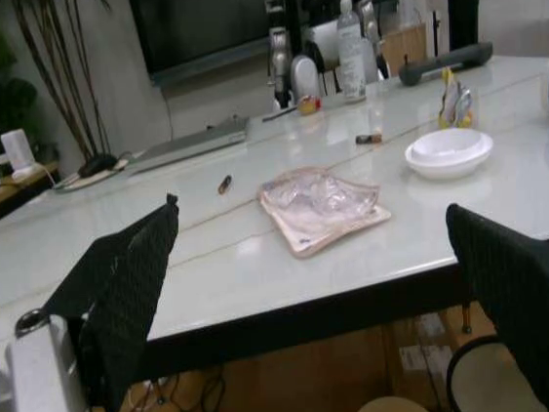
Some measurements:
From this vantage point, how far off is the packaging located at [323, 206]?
Depth: 34.9 cm.
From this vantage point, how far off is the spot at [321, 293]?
Depth: 25.5 cm.
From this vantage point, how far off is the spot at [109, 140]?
Depth: 264.6 cm.
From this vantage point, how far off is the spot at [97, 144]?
Depth: 254.3 cm.
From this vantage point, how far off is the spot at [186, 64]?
Depth: 236.0 cm.
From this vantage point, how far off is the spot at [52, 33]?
Depth: 222.3 cm.
